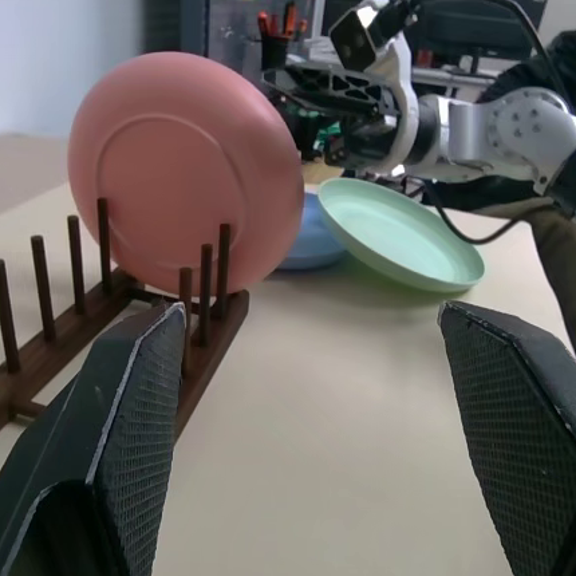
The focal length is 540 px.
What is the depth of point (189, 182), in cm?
37.2
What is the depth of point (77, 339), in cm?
37.6
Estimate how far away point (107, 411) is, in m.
0.066
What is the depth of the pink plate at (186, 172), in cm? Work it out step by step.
Real size ≈ 17.2 cm
Endpoints: (68, 172), (300, 172)
Size in pixels = 300 - 68 = 232 px
Distance = focal length · real size / size in pixels = 540 · 17.2 / 232 = 40.0 cm
